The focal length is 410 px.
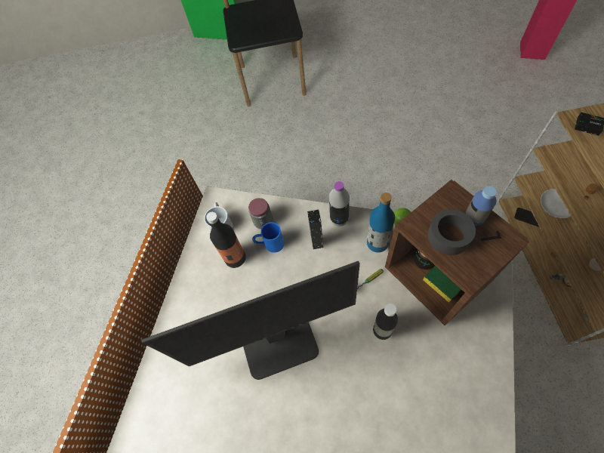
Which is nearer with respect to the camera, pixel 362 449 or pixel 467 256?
pixel 467 256

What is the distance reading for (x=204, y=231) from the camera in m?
1.504

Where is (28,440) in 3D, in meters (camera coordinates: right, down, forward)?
(-1.266, 0.990, 1.894)

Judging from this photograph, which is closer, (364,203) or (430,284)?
(430,284)

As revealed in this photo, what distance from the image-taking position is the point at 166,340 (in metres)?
0.918

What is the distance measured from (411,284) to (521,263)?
1080 mm

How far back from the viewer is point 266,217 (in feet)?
4.656

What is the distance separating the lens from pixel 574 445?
1.709 meters

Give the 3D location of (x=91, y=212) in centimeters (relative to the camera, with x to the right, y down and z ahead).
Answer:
(-126.3, -8.4, 246.0)

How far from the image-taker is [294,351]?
1267mm

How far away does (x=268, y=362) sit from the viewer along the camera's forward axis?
125.8 centimetres

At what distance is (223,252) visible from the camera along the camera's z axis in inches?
51.61

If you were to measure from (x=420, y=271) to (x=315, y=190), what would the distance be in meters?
1.153

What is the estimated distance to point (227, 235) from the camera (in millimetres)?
1253

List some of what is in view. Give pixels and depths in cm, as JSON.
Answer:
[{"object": "bottle", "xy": [482, 204], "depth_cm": 101.7}, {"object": "box", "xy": [315, 229], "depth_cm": 130.2}, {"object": "sponge", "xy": [442, 284], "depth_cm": 128.4}]

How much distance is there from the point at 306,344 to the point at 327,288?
0.361 metres

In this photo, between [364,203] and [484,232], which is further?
[364,203]

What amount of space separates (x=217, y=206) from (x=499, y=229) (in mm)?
935
